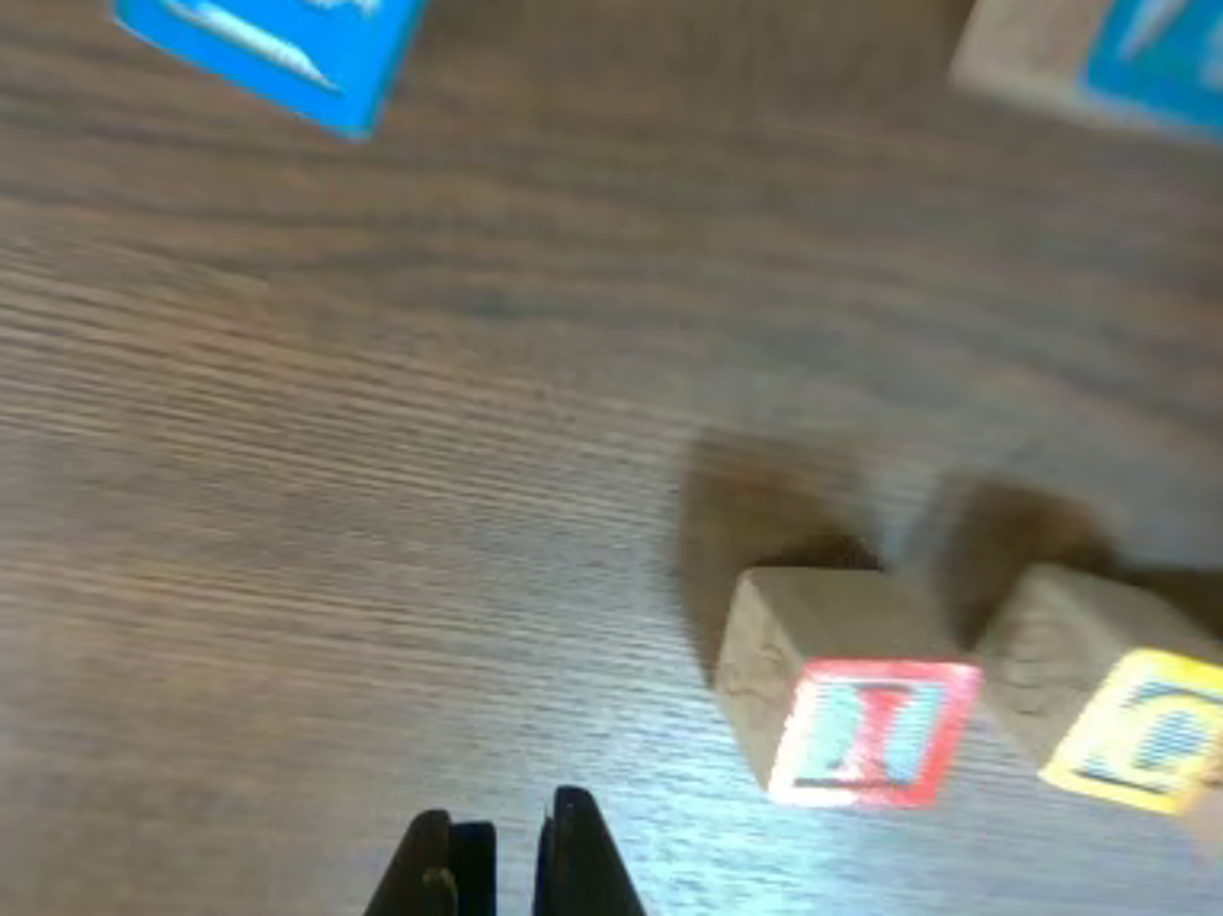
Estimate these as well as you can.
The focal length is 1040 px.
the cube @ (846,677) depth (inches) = 6.5
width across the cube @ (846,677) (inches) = 1.7
